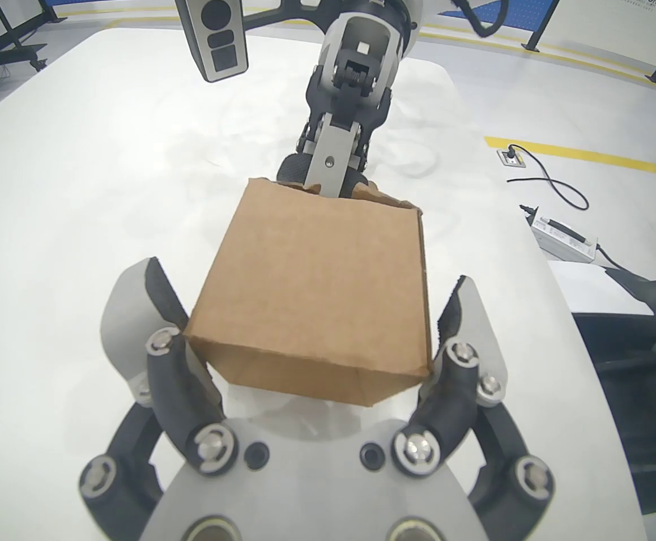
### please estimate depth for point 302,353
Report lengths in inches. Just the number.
3

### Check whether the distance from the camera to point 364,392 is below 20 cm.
yes

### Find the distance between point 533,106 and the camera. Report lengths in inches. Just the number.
66

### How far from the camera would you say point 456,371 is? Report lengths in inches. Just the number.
3

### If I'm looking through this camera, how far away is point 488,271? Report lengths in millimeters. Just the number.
219

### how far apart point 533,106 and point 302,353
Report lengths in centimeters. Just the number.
235

